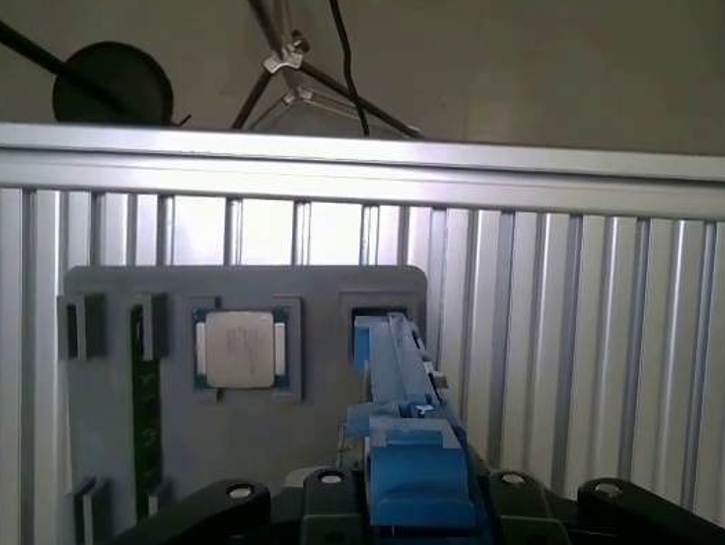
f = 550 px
which is deeper the grey fixture at (112, 465) or the blue bracket at (393, 382)
The grey fixture.
How distant is the small square chip at (237, 349) from the green memory stick at (145, 411)?
About 0.063 m.
What is the distance between the camera and point (516, 62)?
About 1.119 m.
